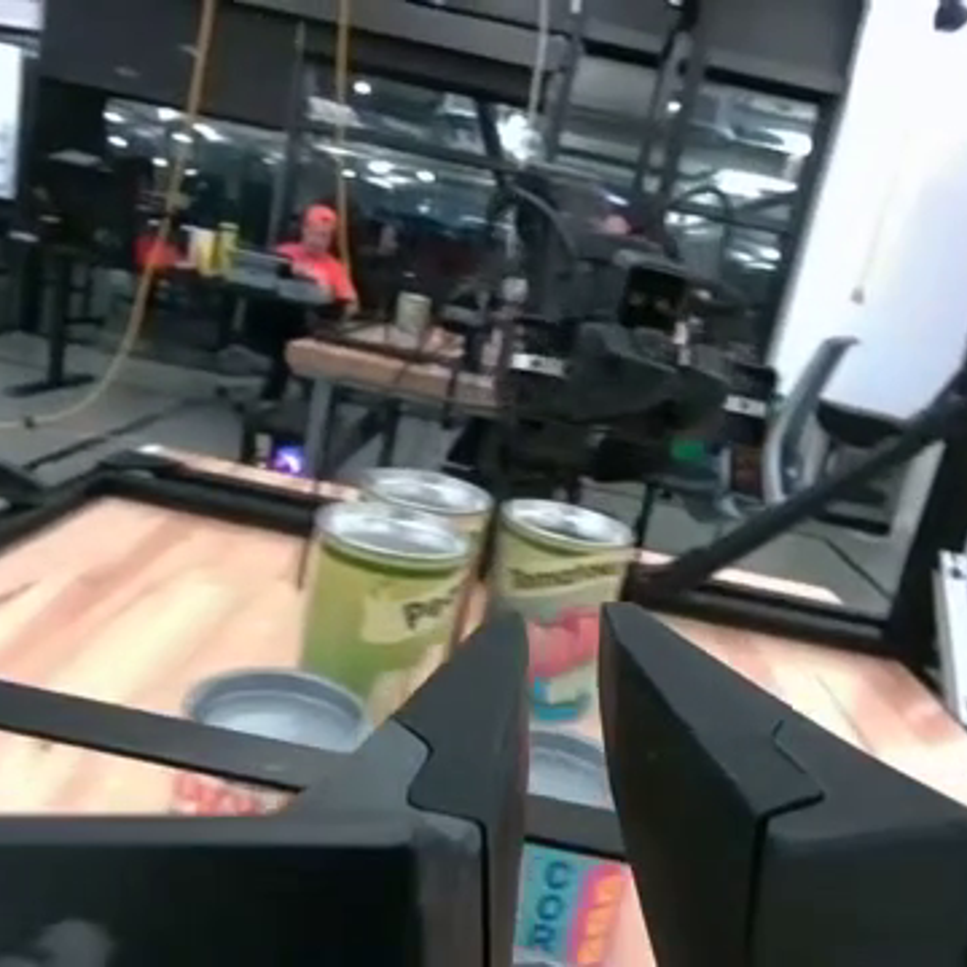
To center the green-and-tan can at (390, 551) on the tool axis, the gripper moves 0.05 m left and 0.08 m down.
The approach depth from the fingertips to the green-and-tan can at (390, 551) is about 0.22 m.
